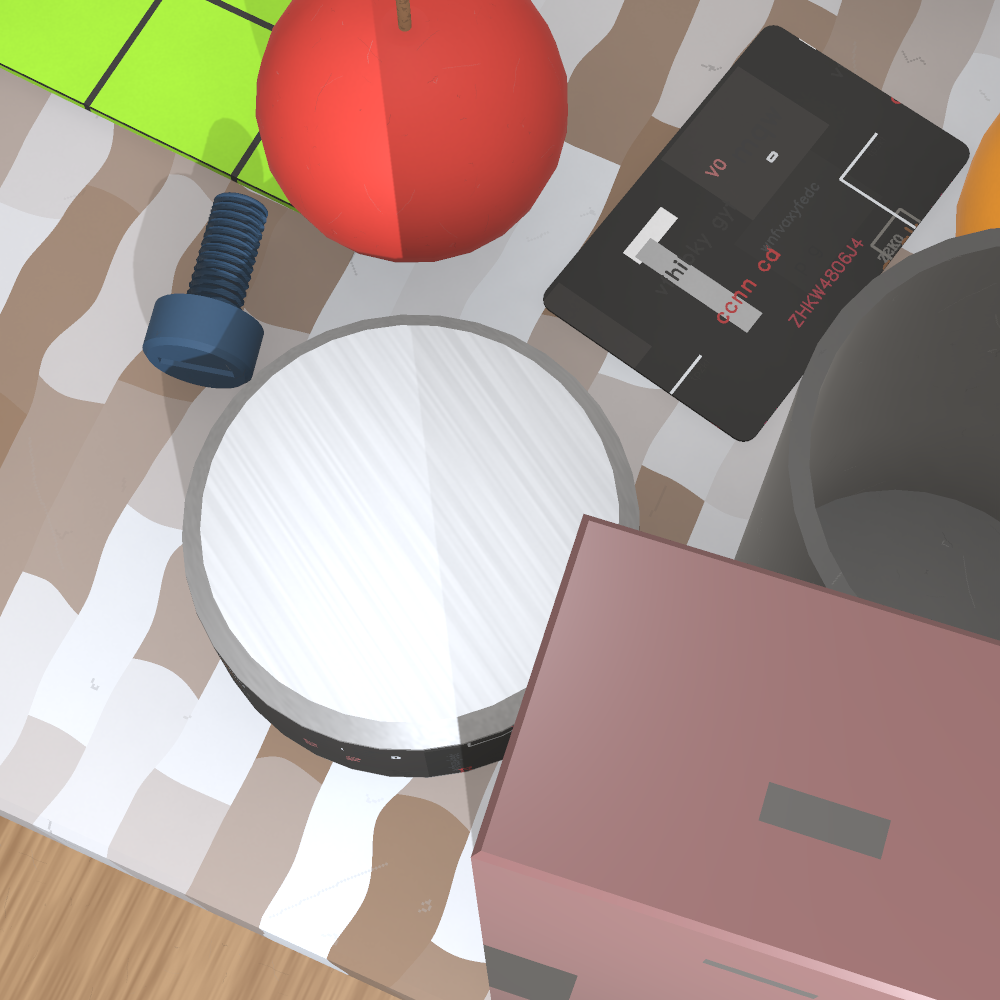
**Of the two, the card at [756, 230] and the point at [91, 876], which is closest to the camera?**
the card at [756, 230]

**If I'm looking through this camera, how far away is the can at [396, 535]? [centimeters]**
approximately 34.8 cm

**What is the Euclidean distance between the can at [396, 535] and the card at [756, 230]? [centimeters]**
approximately 11.3 cm

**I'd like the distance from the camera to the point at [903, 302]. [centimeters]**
approximately 28.7 cm

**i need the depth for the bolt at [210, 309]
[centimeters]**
approximately 37.7 cm

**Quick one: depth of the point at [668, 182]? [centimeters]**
approximately 41.0 cm

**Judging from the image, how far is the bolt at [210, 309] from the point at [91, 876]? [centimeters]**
approximately 97.4 cm

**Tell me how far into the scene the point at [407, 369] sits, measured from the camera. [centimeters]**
approximately 35.9 cm

